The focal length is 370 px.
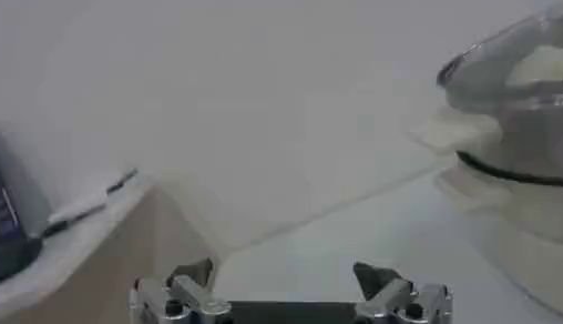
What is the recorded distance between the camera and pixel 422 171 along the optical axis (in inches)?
26.95

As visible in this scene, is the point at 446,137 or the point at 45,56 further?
the point at 45,56

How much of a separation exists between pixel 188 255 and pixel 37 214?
322 millimetres

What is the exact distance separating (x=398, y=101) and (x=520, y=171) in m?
0.39

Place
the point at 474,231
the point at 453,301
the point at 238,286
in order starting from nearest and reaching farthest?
the point at 453,301 < the point at 474,231 < the point at 238,286

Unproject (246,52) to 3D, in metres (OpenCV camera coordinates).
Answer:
(-0.060, -0.185, 0.628)

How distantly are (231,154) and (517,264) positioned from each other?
0.47 m

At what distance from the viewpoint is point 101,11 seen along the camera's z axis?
1.994 feet

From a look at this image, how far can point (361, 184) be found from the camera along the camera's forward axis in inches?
27.48

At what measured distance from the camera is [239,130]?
26.33 inches

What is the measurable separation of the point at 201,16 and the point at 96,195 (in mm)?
354

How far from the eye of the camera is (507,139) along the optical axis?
0.28 metres

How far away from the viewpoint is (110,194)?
2.008 ft

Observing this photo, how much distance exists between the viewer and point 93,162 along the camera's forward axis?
689mm

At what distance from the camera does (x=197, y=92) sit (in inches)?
25.53

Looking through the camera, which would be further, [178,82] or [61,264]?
[178,82]

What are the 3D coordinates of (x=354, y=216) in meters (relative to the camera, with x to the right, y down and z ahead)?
(0.127, 0.097, 0.648)

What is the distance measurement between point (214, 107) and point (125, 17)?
20.7cm

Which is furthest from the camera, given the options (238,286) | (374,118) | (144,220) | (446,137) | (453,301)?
(144,220)

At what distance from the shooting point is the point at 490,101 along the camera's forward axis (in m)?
0.27

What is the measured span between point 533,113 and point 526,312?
0.21m

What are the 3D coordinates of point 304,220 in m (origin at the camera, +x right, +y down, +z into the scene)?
(0.044, 0.115, 0.719)
